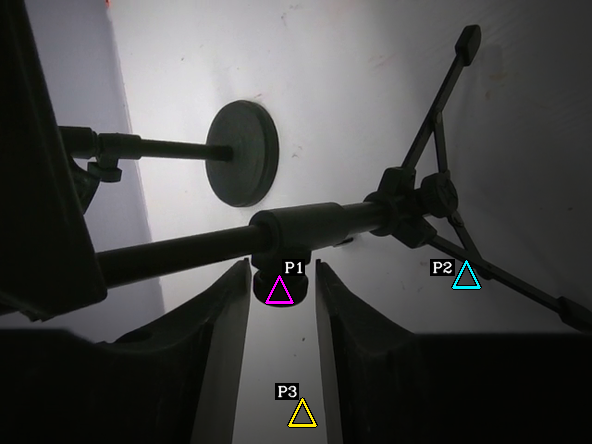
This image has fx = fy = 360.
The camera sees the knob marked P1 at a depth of five inches.
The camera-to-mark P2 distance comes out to ten inches.
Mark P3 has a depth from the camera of fourteen inches.
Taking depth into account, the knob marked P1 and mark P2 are six inches apart.
